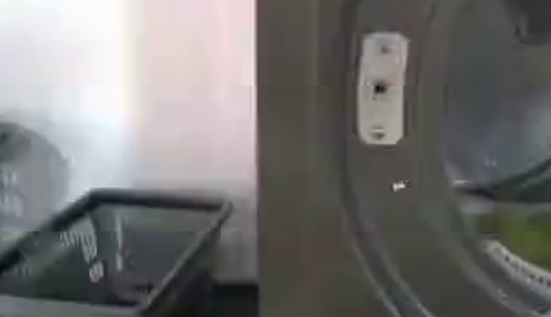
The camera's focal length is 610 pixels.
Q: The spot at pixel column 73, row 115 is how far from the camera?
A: about 11.8 centimetres
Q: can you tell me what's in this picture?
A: it's a blurry close-up of the grey front and round opening of a washer or dryer with something green inside, next to a dark basket on the left.
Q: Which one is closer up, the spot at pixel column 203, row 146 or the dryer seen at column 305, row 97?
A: the dryer seen at column 305, row 97
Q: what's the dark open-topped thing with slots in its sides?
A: it looks like a laundry basket.
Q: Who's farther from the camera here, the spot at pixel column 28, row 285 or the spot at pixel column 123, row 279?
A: the spot at pixel column 123, row 279
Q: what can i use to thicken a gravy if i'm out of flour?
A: cornstarch mixed with cold water
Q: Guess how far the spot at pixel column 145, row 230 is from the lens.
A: about 12.0 centimetres
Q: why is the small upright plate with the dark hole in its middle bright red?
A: it's not red, it's white
